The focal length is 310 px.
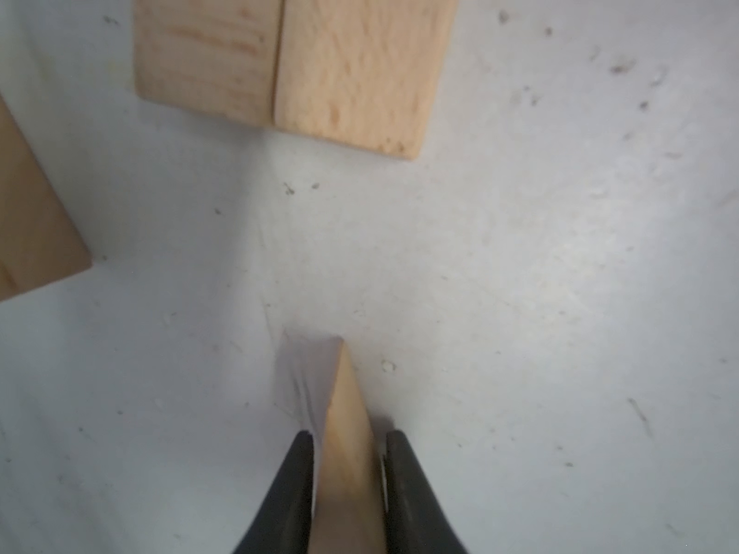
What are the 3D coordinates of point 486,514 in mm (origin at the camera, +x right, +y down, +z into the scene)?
(38, 72, 104)

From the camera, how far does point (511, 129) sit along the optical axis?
0.221 feet

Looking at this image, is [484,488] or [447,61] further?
[484,488]

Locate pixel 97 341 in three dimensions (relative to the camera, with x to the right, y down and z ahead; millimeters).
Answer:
(-92, 21, 101)

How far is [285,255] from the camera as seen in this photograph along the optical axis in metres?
0.083

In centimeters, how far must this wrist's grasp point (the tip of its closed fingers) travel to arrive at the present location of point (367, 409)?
1.2

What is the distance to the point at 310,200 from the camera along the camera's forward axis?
0.077 metres

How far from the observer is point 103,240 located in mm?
88

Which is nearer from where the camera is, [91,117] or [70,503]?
[91,117]

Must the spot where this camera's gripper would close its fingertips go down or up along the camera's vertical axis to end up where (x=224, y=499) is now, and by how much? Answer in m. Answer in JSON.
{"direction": "down", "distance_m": 0.032}

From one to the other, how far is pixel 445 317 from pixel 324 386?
1.63 inches

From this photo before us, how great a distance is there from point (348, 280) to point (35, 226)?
0.276 feet

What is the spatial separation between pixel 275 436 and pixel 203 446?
0.030m

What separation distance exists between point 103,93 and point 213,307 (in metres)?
0.058

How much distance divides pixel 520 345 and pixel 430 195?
0.044m

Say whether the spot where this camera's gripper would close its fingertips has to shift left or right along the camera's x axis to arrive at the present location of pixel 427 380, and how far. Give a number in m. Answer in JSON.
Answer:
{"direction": "right", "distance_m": 0.021}

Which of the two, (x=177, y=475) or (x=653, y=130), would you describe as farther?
(x=177, y=475)

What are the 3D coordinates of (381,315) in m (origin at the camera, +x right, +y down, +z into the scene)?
(0.003, 0.010, 0.085)

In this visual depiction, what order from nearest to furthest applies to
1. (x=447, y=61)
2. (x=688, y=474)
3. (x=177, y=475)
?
(x=447, y=61) < (x=688, y=474) < (x=177, y=475)

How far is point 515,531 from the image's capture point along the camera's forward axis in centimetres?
10.5

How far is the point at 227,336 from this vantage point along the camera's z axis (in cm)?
9.4

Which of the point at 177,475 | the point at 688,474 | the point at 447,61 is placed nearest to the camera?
the point at 447,61

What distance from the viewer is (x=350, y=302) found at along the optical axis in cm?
8.5

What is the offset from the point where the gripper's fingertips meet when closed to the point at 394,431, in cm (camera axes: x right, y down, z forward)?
(1.2, -0.7, -0.3)

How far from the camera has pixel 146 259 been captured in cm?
8.8

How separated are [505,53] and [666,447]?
102 mm

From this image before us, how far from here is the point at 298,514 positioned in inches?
2.68
